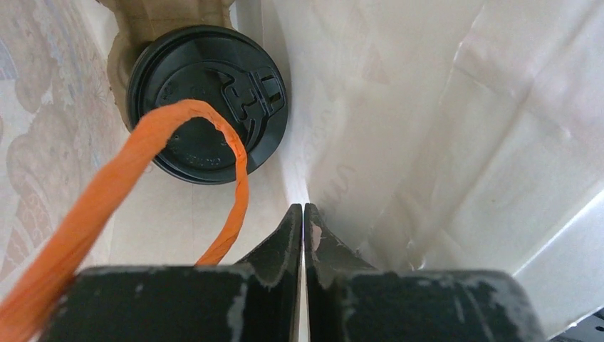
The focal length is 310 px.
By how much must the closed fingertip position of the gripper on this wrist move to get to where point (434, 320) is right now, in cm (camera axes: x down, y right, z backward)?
(-0.4, 1.5, 11.9)

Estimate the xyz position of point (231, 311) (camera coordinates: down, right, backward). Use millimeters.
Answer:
(14, -8, -31)

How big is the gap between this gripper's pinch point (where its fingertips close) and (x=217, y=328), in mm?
119

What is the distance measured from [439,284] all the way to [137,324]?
0.031m

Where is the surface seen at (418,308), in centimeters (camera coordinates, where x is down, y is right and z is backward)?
(1.4, 1.1, -3.1)

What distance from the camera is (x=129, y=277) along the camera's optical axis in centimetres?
3.3

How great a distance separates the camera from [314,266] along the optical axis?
0.078 m

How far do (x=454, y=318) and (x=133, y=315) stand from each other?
3.2cm

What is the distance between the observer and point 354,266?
0.077 meters

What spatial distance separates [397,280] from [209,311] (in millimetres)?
20

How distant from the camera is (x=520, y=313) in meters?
0.031

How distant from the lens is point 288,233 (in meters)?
0.103

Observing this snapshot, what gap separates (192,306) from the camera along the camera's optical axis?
3.1 centimetres

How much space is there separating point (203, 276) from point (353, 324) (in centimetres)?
1.7

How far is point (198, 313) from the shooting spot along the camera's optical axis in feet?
0.102

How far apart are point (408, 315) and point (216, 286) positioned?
2.0cm

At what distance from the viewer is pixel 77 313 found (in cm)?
3.1

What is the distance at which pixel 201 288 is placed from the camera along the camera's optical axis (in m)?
0.033

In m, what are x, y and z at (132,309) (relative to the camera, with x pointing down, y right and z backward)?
(0.014, -0.018, -0.031)
